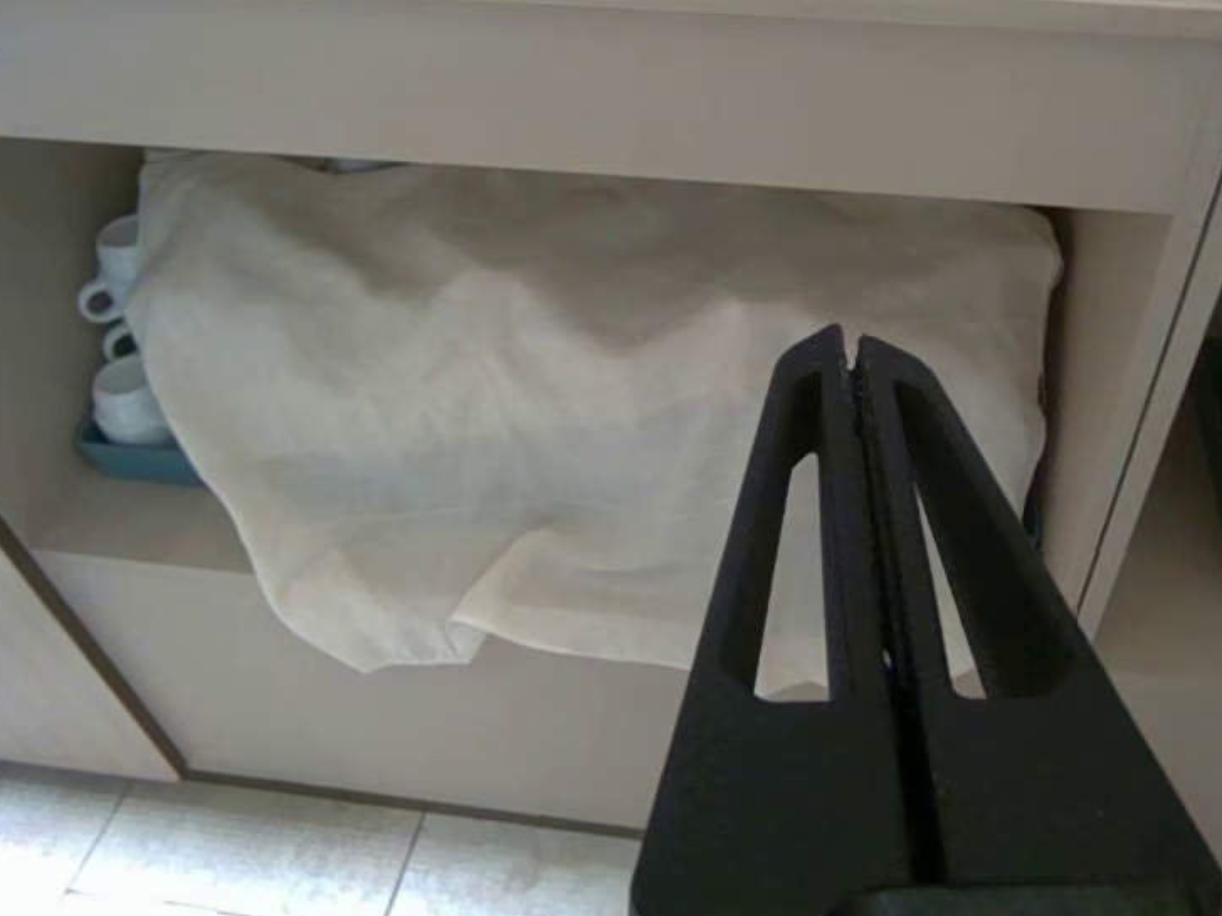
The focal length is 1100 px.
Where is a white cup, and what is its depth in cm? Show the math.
Position in the image: (123, 400)
Opposite edges: (108, 363), (140, 444)
Apparent size = √((140 - 108)² + (444 - 363)²) = 87 px
Real size ≈ 7.2 cm
Distance = focal length · real size / apparent size = 1100 · 7.2 / 87 = 91.0 cm
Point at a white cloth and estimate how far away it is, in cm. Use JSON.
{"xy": [459, 347], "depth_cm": 79.6}
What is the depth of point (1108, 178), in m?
0.517
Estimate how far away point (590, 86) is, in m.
0.514
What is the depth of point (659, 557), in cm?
81.4
